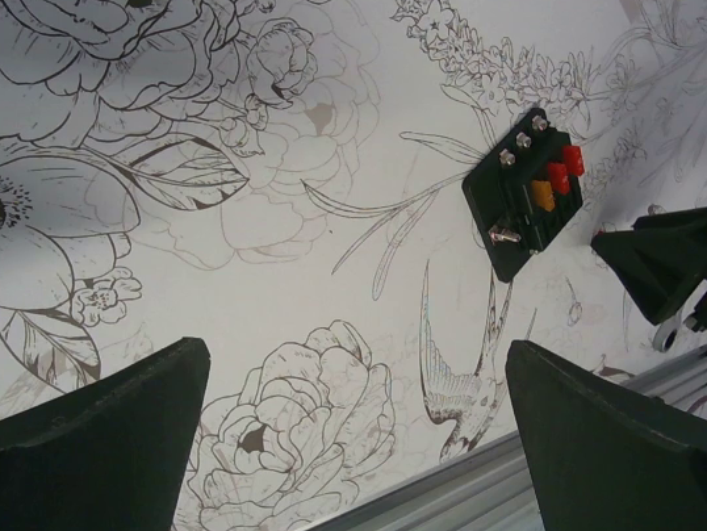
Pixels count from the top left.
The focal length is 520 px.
lateral gap from the gripper to the small red fuse @ column 573, row 157: Right 0.126 m.
lateral gap from the gripper to the yellow fuse @ column 540, row 187: Right 0.104 m.
the yellow fuse @ column 540, row 187 forward offset from the gripper tips along the gripper's axis: 0.139 m.
the small red fuse @ column 573, row 157 distance from viewpoint: 0.289 m.
